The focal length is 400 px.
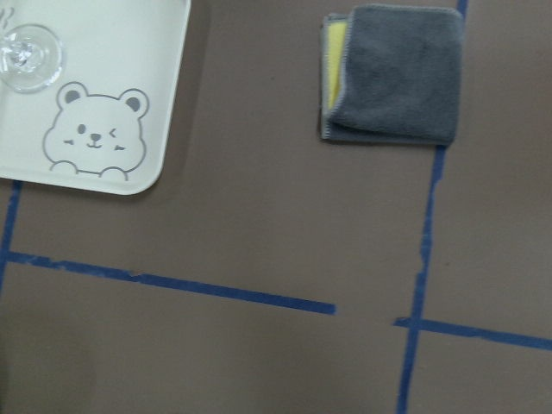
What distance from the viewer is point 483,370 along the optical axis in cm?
35.5

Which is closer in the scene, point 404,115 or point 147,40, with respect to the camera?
point 404,115

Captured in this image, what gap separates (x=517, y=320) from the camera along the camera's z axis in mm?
358

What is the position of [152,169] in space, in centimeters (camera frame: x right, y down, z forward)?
(-12.0, -3.5, 38.2)

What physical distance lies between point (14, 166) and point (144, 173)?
0.430 ft

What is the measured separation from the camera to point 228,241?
0.377 metres

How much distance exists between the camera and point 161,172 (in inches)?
15.14

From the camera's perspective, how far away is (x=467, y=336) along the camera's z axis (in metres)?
0.359

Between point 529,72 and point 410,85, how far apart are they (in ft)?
0.385

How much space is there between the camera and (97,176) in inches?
15.13

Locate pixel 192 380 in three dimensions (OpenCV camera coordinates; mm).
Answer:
(-78, 162, 368)

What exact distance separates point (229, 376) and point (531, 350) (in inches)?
10.74

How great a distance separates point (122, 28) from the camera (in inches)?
15.64

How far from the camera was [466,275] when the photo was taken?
0.363m

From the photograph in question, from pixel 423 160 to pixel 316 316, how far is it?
0.176 m

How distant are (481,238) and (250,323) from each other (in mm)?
226

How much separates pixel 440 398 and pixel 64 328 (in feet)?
1.157

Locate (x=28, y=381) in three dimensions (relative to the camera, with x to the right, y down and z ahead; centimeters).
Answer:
(-23.4, 16.6, 37.5)

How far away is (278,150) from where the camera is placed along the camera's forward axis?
1.254 ft

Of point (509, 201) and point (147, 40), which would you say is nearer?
point (509, 201)
